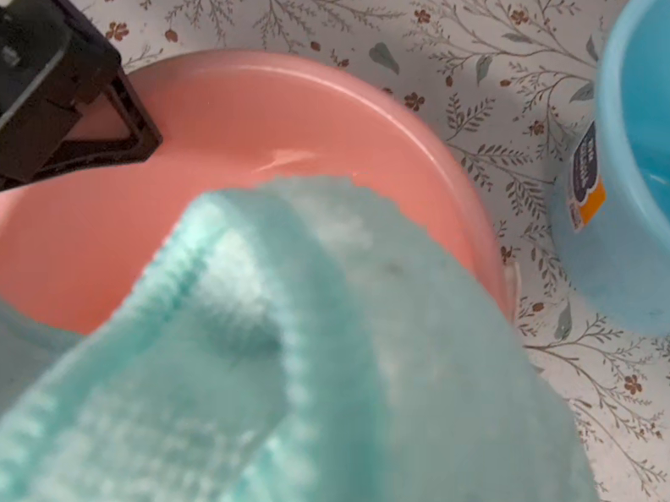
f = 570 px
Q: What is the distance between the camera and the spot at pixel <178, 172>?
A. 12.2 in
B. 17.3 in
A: A.
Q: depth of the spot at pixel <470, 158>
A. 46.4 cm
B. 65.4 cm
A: A.
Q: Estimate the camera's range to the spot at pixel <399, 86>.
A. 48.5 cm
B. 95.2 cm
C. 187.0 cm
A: A.
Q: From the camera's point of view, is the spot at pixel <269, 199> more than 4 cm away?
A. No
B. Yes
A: B.
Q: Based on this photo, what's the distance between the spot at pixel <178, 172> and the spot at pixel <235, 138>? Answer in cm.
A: 3.1 cm
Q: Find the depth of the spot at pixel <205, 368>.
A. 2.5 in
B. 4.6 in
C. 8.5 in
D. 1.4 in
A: A.
